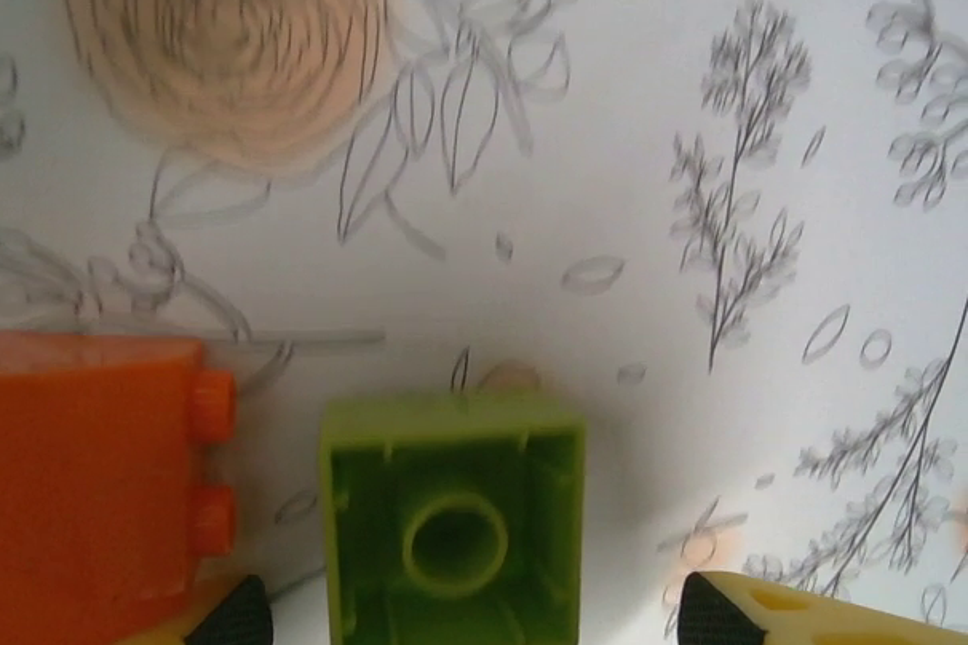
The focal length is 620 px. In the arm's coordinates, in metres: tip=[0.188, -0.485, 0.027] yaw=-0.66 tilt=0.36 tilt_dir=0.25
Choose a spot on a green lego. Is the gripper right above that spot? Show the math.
Green lego: pixel (454, 534)
Spot straight below the gripper: (474, 602)
Offset right in the image: about -0.004 m
Offset up in the image: about 0.015 m
Image right, in the arm's axes = (cos(yaw), sin(yaw)) = (cos(-0.66), sin(-0.66)) = (0.790, -0.613)
Image up, in the arm's axes = (-sin(yaw), cos(yaw)) = (0.613, 0.790)
Move = offset right * image right + offset up * image up = -0.004 * (0.790, -0.613) + 0.015 * (0.613, 0.790) = (0.006, 0.014) m
Target = tip + move = (0.188, -0.485) + (0.006, 0.014) = (0.194, -0.471) m
Length of the move = sqrt(0.006^2 + 0.014^2) = 0.015 m
Lined up (within 0.02 m)? 0.015 < 0.02, so yes
